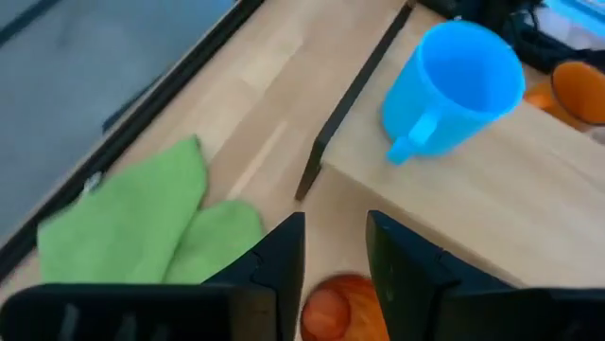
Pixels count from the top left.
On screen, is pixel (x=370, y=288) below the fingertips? Yes.
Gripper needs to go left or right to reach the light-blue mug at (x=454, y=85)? Right.
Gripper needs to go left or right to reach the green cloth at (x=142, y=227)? Left.
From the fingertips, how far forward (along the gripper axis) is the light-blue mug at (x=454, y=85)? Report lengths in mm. Roughly 201 mm.
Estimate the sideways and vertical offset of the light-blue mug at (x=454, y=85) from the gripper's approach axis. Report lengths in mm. 129 mm to the right and 36 mm up.
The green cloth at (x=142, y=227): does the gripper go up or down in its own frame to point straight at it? Down.
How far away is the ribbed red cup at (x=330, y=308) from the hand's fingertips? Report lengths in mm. Roughly 306 mm.
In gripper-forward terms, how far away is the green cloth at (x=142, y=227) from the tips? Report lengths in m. Roughly 0.223 m.
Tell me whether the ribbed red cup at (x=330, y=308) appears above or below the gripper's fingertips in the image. Below.
